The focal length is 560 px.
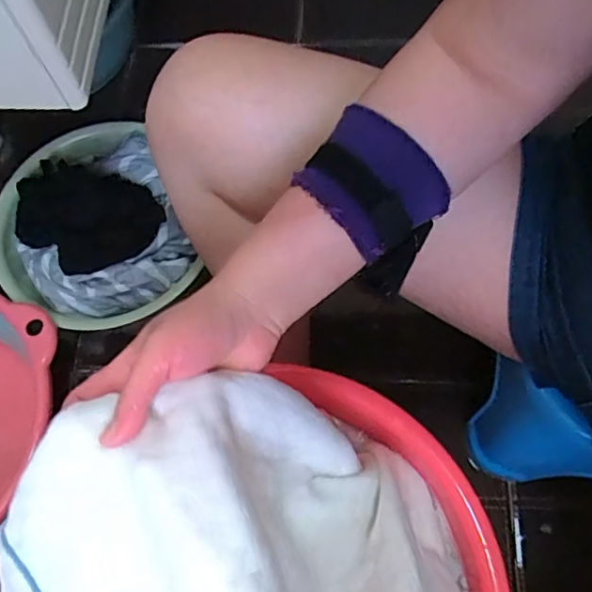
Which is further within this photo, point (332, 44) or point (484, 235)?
point (332, 44)

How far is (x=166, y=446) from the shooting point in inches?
12.09

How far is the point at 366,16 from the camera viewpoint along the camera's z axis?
42.85 inches

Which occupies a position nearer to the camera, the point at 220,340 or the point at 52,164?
the point at 220,340

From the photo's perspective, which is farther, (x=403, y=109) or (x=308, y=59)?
(x=308, y=59)

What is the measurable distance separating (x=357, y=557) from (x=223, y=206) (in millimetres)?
298

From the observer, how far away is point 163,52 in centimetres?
103.0

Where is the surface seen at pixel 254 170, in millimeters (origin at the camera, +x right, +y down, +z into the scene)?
(-33, -99, 443)

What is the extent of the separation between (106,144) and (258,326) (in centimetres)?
58.0

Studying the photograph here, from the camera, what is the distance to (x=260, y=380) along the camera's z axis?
0.350 metres

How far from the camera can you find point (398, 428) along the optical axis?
1.540 ft

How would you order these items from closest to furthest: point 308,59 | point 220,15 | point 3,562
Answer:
point 3,562 < point 308,59 < point 220,15

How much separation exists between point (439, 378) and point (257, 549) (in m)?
0.539

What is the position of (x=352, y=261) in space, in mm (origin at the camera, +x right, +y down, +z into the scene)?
(37, -22, 365)

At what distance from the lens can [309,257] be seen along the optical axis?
1.146 ft

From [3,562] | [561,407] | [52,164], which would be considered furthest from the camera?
[52,164]

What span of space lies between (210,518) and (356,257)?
0.177 meters

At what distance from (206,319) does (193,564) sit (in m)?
0.130

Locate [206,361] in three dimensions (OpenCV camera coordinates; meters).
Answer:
(-0.053, 0.038, 0.332)

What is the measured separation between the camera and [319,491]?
41.6 centimetres

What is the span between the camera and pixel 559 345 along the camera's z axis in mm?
465

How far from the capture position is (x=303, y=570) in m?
0.393

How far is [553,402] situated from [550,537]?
0.215 meters
